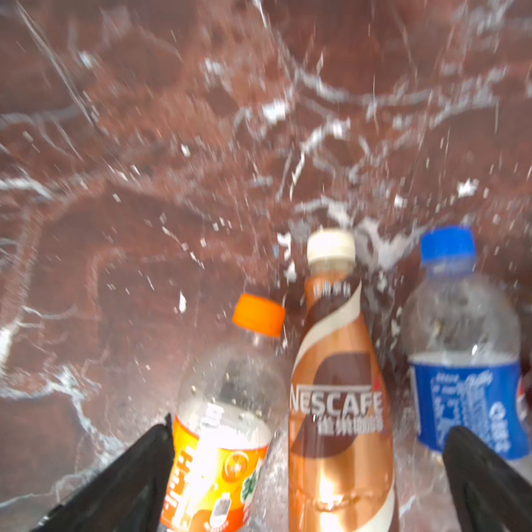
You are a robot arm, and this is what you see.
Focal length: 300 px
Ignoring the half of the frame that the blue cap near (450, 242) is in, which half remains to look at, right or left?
left

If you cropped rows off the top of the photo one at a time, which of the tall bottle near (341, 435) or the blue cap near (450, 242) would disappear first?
the blue cap

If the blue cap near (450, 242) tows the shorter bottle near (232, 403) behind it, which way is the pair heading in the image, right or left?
right

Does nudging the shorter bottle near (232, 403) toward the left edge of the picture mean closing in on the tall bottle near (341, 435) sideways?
no

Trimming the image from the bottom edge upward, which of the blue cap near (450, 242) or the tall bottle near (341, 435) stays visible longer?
the blue cap

